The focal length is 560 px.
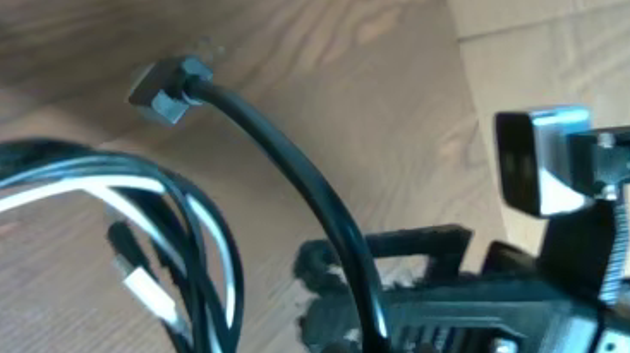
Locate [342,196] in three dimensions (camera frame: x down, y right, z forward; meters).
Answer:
(0.018, 0.027, 0.513)

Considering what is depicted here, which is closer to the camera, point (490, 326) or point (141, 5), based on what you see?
point (490, 326)

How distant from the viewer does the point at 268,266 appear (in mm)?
426

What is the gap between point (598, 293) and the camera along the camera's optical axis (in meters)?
0.187

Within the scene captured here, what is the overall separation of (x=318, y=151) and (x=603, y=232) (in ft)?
1.045

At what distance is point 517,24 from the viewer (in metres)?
0.735

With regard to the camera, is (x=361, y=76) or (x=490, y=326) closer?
(x=490, y=326)

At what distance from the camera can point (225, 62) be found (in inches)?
16.14

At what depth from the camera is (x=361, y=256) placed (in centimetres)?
10.2

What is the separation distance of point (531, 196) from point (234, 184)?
9.71 inches

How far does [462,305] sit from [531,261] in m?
0.072

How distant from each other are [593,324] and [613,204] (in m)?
0.046

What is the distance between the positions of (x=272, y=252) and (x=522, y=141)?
263 mm

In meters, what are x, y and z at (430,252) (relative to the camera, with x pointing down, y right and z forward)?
(0.033, 0.050, 0.239)

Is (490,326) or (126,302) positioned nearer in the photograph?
(490,326)

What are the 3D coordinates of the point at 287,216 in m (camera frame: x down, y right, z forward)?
(0.032, -0.020, 0.447)

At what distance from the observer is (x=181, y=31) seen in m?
0.380

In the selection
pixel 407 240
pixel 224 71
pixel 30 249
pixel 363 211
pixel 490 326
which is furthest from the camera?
pixel 363 211

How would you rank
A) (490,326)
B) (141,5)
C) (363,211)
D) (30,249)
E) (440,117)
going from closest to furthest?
(490,326) < (30,249) < (141,5) < (363,211) < (440,117)

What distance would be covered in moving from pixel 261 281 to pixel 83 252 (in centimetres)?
14.0

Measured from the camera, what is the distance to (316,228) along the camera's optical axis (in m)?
0.477

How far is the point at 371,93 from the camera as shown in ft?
1.876

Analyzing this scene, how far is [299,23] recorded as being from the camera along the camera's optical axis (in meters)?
0.485
